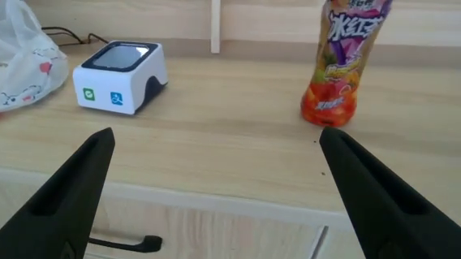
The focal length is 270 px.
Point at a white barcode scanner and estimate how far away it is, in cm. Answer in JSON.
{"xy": [121, 76], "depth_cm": 33.5}
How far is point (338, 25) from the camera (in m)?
0.26
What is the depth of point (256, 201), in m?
0.24
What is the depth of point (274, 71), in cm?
46.7
